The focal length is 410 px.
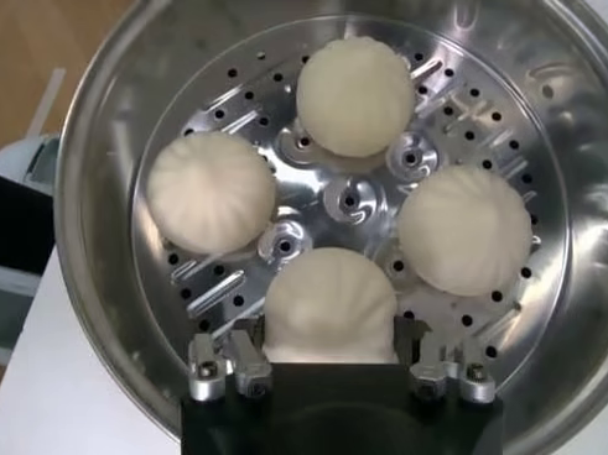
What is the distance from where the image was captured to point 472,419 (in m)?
0.132

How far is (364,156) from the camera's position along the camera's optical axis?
0.271 meters

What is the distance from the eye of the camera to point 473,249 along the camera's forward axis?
8.50 inches

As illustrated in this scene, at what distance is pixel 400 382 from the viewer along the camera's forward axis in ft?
0.495

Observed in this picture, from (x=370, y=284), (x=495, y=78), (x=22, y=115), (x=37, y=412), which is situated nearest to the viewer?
(x=370, y=284)

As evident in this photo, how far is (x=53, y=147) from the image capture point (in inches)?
41.61

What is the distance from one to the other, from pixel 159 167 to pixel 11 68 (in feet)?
5.078

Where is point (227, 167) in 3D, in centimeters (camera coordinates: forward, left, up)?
(22.8, 4.3, 3.3)

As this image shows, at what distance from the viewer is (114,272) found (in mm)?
224

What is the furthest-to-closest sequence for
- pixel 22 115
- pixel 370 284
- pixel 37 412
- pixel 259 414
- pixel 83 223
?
pixel 22 115
pixel 37 412
pixel 370 284
pixel 83 223
pixel 259 414

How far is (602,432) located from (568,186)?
0.826 feet

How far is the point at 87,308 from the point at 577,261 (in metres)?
0.262

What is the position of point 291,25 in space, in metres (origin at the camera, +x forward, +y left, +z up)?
(0.299, 0.009, 0.147)

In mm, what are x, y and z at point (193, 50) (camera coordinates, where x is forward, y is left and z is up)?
(275, 74, 119)

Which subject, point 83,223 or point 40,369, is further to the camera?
point 40,369

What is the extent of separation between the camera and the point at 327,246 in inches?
10.22

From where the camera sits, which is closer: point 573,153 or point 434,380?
point 434,380

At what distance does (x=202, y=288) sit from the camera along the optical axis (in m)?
0.254

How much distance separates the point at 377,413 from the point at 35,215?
2.971ft

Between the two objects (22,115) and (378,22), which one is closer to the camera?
(378,22)

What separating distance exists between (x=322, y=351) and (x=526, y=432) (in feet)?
0.332

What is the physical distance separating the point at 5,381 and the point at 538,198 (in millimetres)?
476

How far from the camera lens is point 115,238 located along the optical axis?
23.7 cm
